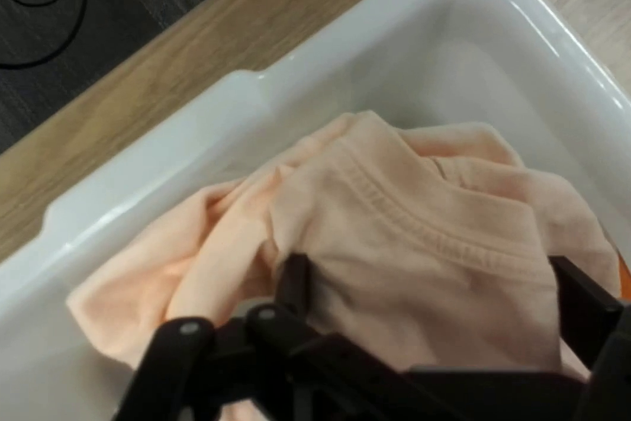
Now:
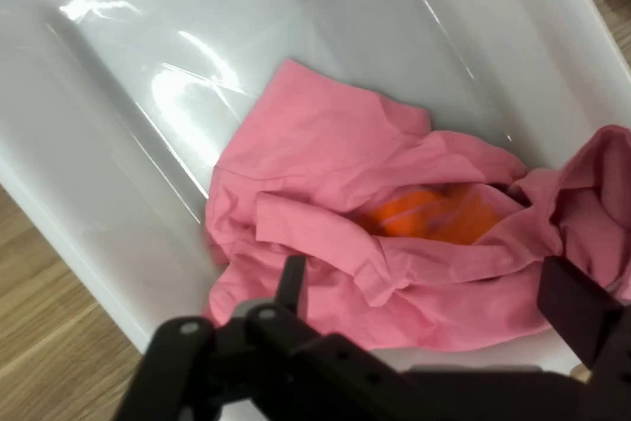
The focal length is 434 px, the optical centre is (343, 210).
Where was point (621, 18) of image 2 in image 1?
out of view
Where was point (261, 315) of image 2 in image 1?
on the gripper
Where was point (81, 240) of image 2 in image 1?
out of view
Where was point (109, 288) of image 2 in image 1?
out of view
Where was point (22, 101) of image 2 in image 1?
out of view
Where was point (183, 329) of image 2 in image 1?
on the gripper
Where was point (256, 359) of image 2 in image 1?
on the gripper
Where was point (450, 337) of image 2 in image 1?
out of view
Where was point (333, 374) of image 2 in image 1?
on the gripper
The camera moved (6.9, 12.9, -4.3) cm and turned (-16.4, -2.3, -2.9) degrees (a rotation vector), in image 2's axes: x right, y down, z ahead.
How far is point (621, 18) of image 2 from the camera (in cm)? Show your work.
Same point in image 1: out of view, so can't triangulate
Depth by eye ≈ 27.3 cm
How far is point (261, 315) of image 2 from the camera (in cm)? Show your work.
Same point in image 1: it moves with the camera, so can't triangulate
Depth by eye ≈ 11.4 cm
